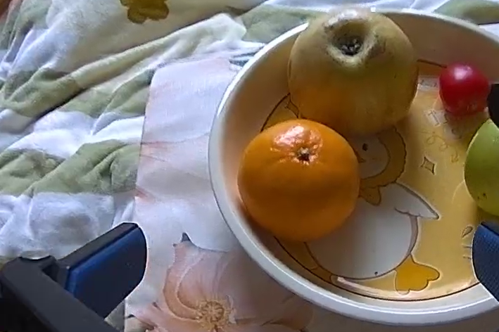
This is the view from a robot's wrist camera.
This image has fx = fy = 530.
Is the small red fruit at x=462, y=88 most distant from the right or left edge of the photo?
left
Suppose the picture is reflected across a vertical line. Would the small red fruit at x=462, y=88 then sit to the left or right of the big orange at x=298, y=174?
left
